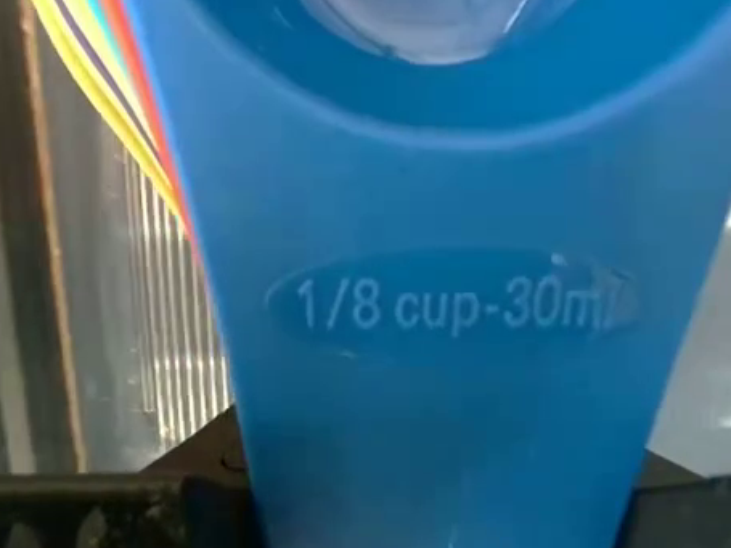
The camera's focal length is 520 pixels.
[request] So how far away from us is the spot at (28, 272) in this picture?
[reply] I'd estimate 4.8 in.
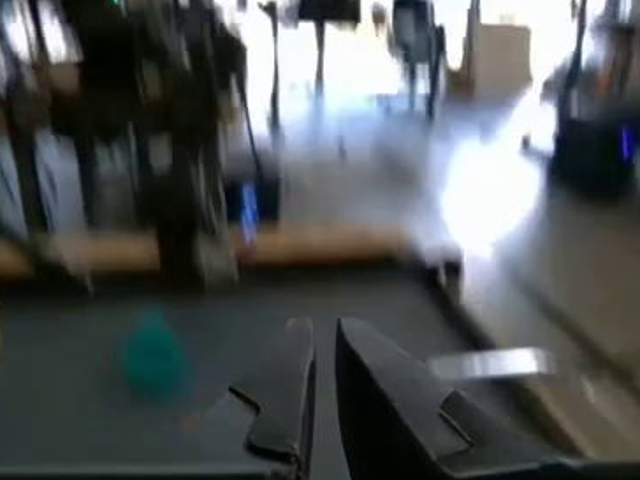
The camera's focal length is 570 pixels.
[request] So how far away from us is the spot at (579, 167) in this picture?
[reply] I'd estimate 138.2 in.
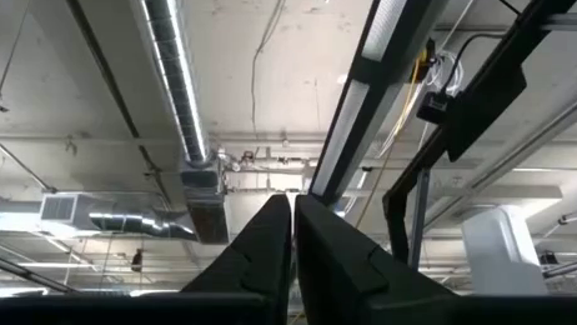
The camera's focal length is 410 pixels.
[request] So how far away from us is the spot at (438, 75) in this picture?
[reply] I'd estimate 67.1 in.
